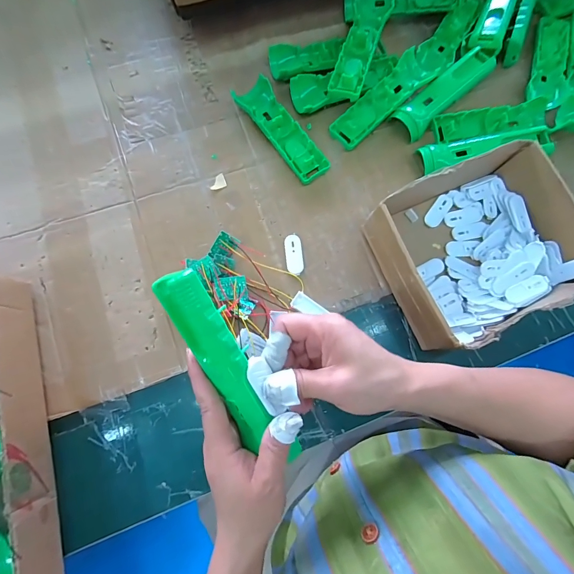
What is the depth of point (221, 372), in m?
0.22
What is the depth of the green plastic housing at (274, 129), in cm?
43.8
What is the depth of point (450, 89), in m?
0.44
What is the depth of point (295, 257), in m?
0.40
